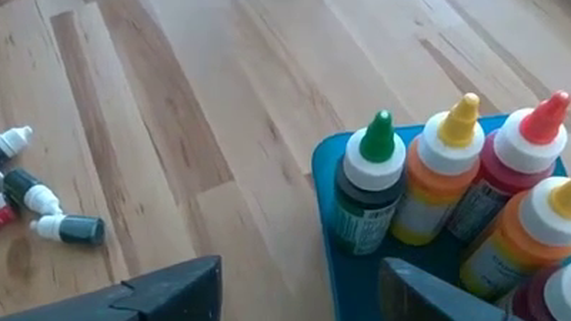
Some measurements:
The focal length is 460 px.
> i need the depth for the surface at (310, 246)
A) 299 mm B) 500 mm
A
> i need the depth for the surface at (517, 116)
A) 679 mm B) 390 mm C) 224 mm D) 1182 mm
C
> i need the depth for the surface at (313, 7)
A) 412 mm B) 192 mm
A
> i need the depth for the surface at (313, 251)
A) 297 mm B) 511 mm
A
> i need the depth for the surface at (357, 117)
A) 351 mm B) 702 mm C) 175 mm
A
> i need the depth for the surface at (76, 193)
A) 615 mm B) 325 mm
B
